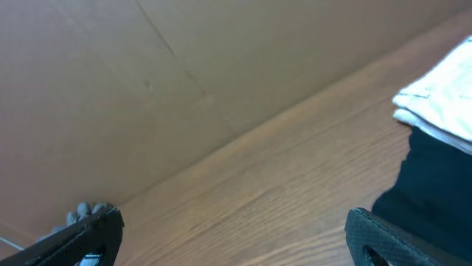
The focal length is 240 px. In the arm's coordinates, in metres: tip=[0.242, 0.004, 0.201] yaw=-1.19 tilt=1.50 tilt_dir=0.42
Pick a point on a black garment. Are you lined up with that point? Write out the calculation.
Black garment: pixel (425, 205)
Spot straight below the gripper: below the picture
Error right in the picture ~ 0.112 m
Error up in the picture ~ 0.121 m
Picture right, in the arm's axes = (cos(yaw), sin(yaw)) = (cos(-1.19), sin(-1.19)) = (0.372, -0.928)
Picture up, in the arm's axes = (-sin(yaw), cos(yaw)) = (0.928, 0.372)
Move = error right * picture right + error up * picture up = 0.112 * (0.372, -0.928) + 0.121 * (0.928, 0.372) = (0.154, -0.059) m
Target = tip + move = (0.242, 0.004) + (0.154, -0.059) = (0.396, -0.055) m
Length of the move = sqrt(0.154**2 + (-0.059)**2) = 0.165 m
Lined up (within 0.02 m)? 0.165 >= 0.02, so no
